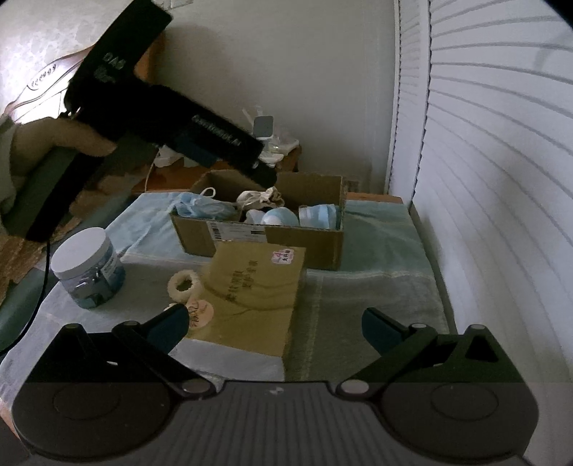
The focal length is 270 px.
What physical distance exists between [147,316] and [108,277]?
8.3 centimetres

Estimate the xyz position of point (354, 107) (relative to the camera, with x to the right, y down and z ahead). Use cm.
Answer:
(24.5, -45.2, 87.7)

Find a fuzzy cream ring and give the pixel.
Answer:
(185,285)

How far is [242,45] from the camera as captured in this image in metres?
0.811

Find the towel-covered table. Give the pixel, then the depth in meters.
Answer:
[376, 287], 0.301 meters

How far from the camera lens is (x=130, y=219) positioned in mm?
474

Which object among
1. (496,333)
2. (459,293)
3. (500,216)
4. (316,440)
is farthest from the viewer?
(459,293)

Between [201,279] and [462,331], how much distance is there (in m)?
0.286

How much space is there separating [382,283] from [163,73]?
110.7cm

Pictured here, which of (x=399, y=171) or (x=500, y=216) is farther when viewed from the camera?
(x=399, y=171)

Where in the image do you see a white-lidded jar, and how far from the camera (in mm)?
(87, 267), 267 mm

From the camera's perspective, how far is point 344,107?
88.5 cm

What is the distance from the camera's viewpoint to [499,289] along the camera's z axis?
7.34 inches

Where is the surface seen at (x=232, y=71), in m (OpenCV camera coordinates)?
(-0.197, -0.608, 0.871)

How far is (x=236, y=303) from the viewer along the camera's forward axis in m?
0.221

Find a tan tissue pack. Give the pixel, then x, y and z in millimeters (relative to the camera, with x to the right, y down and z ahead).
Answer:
(257, 287), at (-26, 48, 235)

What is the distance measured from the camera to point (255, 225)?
0.316 metres

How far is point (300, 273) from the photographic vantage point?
0.254m

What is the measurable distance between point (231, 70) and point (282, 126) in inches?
11.69

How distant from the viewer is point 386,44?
70.5cm

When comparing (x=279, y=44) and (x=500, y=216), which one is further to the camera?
(x=279, y=44)
